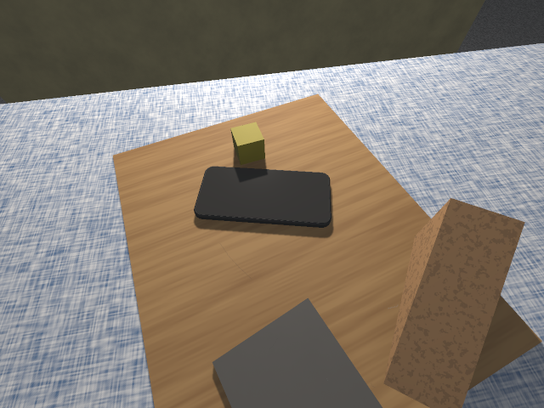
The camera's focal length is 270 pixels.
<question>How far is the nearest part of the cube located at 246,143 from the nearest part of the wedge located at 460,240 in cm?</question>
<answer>18.4</answer>
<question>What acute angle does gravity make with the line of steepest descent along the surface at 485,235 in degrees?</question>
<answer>64</answer>
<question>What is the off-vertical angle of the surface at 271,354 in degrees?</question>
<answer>90</answer>
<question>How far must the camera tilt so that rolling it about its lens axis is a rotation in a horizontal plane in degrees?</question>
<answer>34</answer>
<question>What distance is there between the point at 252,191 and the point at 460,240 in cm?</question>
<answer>19.1</answer>
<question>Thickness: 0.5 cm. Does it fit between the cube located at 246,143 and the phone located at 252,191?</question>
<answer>Yep</answer>
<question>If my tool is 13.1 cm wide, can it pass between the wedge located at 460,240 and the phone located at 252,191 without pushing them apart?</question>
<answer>Nope</answer>
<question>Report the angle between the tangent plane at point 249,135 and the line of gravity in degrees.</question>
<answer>90</answer>
